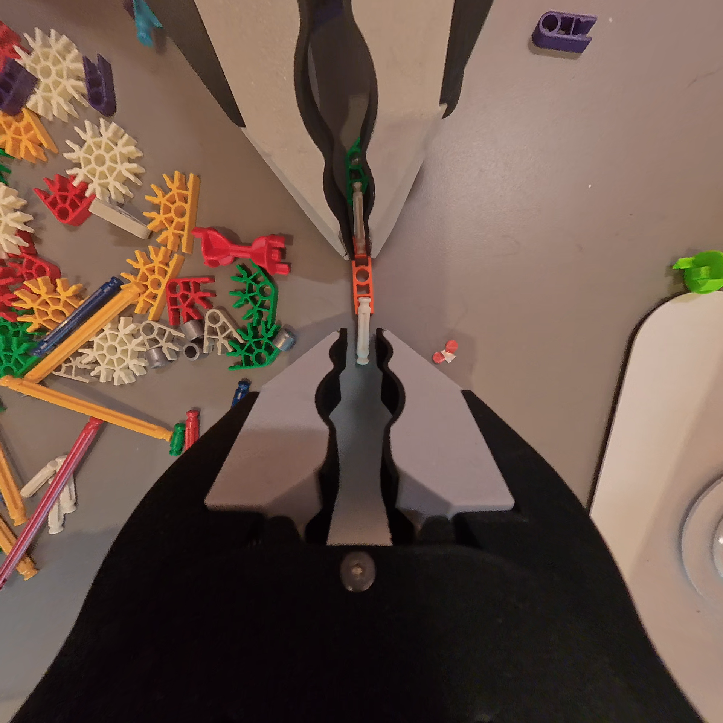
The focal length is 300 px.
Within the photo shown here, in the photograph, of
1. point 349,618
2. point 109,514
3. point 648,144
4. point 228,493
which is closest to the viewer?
point 349,618

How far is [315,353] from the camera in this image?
4.42 inches

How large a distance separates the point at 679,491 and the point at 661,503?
10 mm

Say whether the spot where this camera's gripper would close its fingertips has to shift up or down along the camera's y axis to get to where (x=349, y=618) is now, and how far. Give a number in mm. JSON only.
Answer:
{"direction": "down", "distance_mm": 52}

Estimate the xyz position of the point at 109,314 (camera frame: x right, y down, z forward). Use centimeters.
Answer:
(-12.8, -2.4, 15.4)

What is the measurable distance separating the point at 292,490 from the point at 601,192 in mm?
184

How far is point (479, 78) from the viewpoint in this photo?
0.461 feet

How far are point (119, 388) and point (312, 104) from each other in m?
0.17

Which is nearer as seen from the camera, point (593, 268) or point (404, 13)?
point (404, 13)

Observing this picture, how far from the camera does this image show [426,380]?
9.9cm

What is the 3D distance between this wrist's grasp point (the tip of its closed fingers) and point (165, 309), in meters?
0.11

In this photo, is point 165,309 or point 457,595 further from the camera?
point 165,309

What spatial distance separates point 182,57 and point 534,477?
0.23m

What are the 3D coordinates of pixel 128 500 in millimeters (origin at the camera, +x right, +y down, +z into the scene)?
(-137, 82, 178)

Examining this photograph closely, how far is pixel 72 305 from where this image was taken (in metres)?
0.16

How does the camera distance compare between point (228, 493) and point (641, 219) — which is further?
point (641, 219)

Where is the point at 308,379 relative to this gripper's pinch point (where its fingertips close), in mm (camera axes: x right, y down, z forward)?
(-18, 21, -54)

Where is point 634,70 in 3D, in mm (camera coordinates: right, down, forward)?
(122, -130, 136)

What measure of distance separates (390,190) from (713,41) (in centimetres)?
16.4

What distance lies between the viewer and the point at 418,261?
0.15 meters

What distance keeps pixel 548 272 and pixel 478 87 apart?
0.09 meters

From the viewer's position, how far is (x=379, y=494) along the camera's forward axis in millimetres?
168

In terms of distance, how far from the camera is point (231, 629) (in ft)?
0.14

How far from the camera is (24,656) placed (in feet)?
0.64

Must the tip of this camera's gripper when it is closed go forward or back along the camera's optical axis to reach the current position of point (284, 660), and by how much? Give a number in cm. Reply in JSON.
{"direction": "back", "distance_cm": 11.2}

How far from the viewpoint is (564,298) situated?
149mm

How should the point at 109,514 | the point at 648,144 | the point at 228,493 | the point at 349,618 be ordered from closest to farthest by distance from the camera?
the point at 349,618 → the point at 228,493 → the point at 648,144 → the point at 109,514
